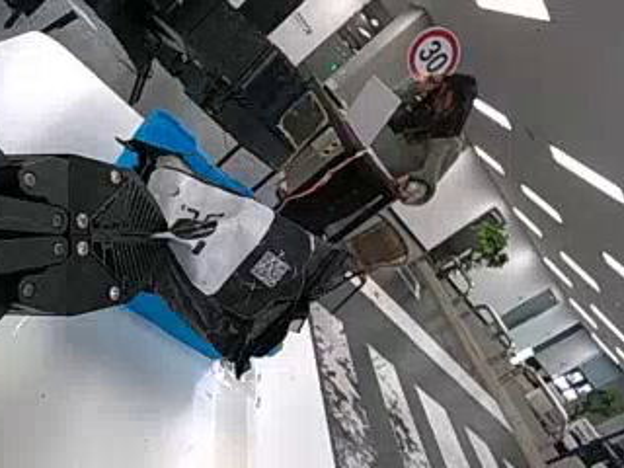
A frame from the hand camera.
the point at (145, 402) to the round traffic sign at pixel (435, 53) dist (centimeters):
372
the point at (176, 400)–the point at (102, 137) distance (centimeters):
37
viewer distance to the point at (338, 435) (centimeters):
209
